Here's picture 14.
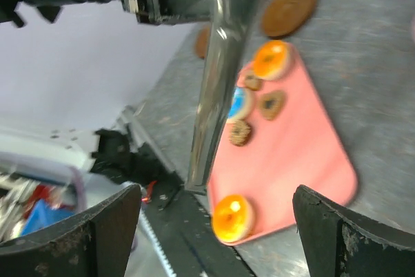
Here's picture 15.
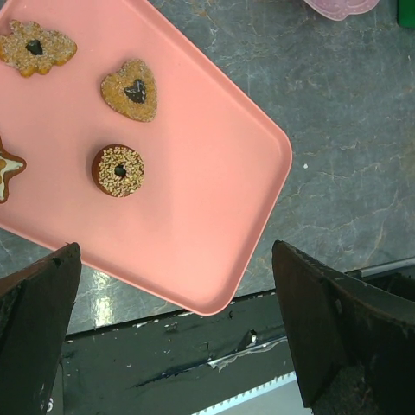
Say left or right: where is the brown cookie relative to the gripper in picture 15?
left
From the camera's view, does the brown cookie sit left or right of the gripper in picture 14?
right
